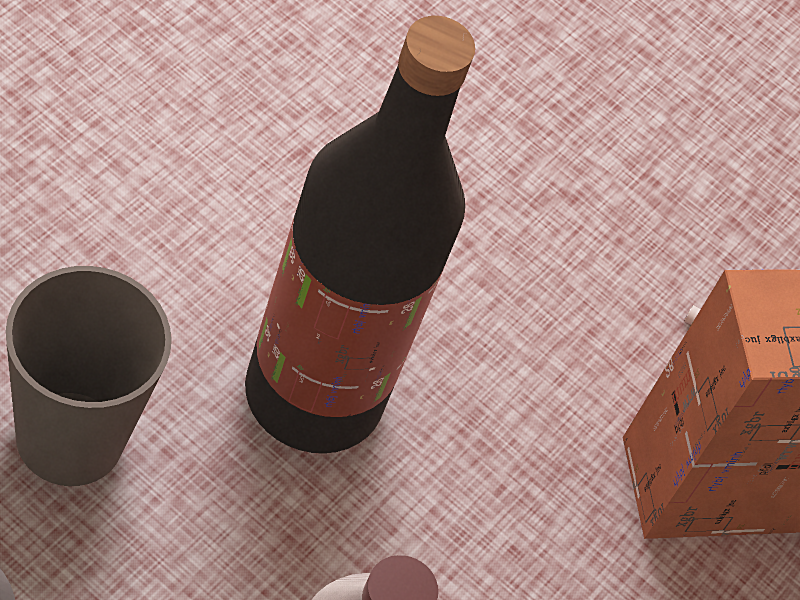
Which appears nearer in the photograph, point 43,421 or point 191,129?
point 43,421

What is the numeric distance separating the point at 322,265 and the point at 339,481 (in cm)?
17.0

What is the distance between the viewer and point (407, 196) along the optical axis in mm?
1025

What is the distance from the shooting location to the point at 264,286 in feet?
4.088

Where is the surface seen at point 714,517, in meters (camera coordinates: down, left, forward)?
(0.114, -0.165, 1.200)

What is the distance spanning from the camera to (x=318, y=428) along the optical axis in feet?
3.857

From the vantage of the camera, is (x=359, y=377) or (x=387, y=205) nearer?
(x=387, y=205)

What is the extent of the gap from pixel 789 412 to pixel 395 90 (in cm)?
26.7

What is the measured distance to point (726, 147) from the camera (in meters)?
1.366

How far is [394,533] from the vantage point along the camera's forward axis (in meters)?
1.183

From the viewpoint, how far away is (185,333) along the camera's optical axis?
48.03 inches

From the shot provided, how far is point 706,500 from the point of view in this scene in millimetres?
1180

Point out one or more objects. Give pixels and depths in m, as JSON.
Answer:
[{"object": "cup", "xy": [84, 360], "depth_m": 1.161}]

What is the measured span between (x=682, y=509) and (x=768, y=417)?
100mm

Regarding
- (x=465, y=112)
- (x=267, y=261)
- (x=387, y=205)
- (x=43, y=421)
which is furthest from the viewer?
(x=465, y=112)

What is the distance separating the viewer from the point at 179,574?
1145 mm

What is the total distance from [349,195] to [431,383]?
22.7 cm

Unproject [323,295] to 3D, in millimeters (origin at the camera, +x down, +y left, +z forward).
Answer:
(-2, 36, 1079)
